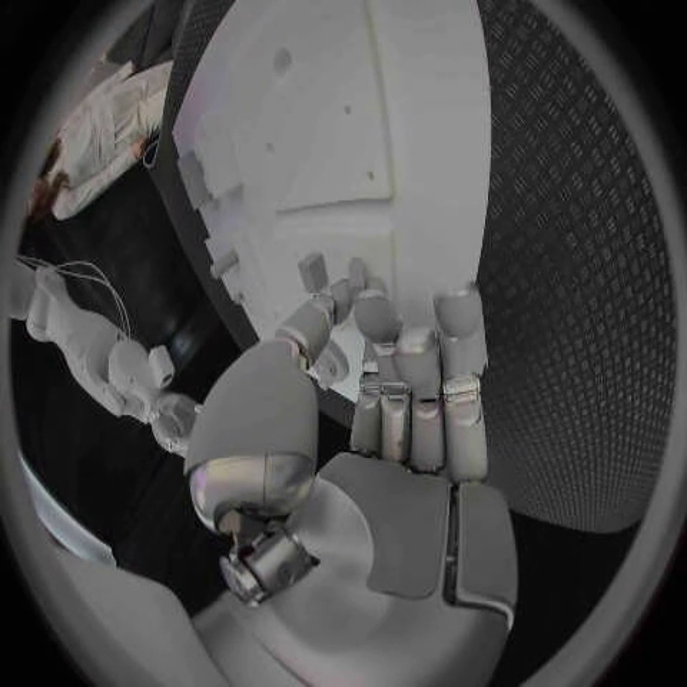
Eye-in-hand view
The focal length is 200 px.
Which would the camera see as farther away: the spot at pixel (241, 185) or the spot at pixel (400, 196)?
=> I'd go with the spot at pixel (241, 185).
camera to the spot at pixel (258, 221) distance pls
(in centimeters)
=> Estimated at 17.3 centimetres.
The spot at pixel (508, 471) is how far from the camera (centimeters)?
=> I'd estimate 17.0 centimetres.
